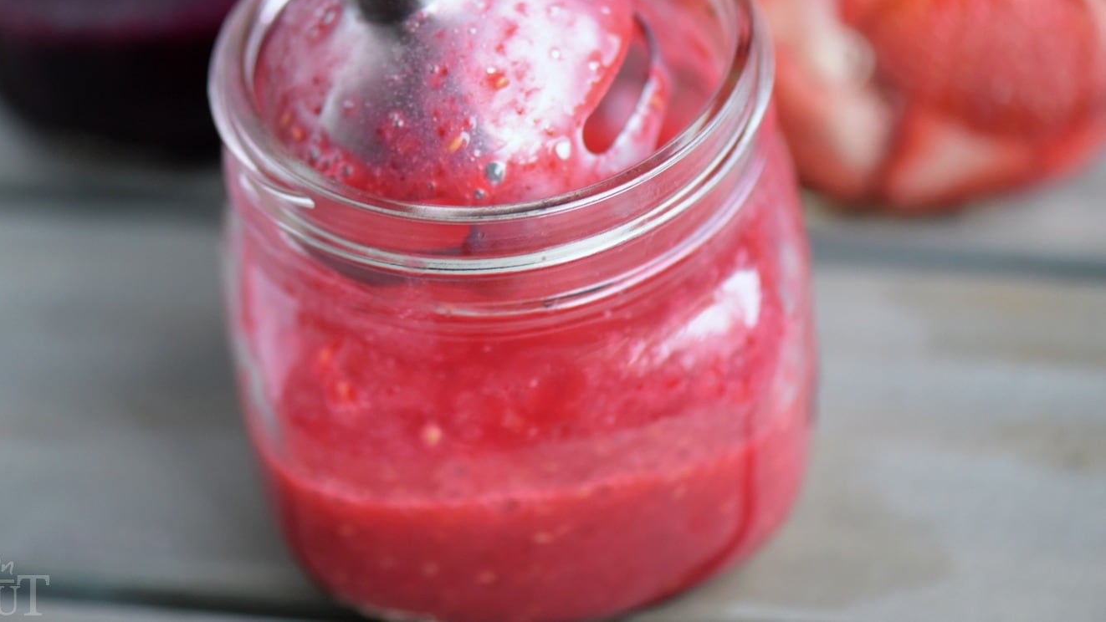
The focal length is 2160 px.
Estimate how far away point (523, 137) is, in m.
0.295
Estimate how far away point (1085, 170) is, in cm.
39.8
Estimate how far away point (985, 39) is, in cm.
36.4
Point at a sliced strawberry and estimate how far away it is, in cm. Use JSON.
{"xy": [817, 64], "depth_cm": 37.2}
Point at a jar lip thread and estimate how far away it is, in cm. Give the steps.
Location: (330, 191)
Edge pixels: (214, 112), (767, 63)
Apparent span = sqrt((767 - 214)^2 + (112 - 63)^2) = 555 px
Physical span ≈ 7.9 cm
Distance = focal length * physical span / apparent span = 2160 * 7.9 / 555 = 30.7 cm
